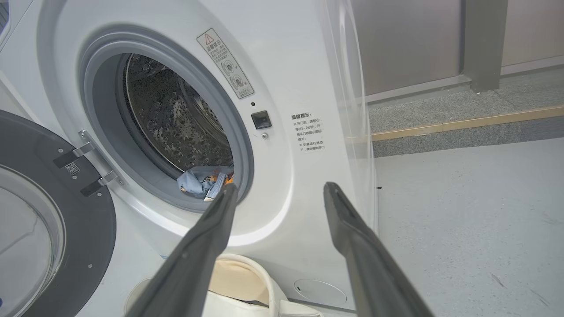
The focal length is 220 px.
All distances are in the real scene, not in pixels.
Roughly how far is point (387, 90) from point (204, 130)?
0.904 metres

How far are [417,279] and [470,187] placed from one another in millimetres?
374

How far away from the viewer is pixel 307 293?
0.462 m

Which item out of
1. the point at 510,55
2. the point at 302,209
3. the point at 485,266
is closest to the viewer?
the point at 302,209

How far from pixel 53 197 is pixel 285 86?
1.581ft

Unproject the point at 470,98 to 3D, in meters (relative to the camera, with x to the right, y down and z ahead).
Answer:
(0.785, -0.246, 0.864)

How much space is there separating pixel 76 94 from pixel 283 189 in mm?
407

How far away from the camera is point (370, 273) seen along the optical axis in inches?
2.43

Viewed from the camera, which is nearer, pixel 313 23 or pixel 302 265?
pixel 313 23

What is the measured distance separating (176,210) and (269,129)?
34.2cm

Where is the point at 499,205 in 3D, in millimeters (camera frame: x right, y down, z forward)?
(612, 133, 578)

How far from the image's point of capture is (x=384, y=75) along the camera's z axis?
3.427 ft

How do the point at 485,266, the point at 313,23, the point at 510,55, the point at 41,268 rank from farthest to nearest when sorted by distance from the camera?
the point at 510,55
the point at 485,266
the point at 41,268
the point at 313,23

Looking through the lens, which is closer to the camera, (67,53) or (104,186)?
(67,53)

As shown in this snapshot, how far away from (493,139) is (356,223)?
101.8 cm

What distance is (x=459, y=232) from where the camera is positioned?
0.554 m

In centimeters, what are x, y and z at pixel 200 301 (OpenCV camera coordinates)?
(-2.4, 4.4, 6.5)

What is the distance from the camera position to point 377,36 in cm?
96.8

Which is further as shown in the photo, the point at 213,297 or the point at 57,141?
the point at 213,297

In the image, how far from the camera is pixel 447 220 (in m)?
0.595

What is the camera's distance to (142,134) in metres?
0.492

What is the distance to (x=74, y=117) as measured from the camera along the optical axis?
0.413m

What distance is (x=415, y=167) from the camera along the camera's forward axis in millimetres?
800
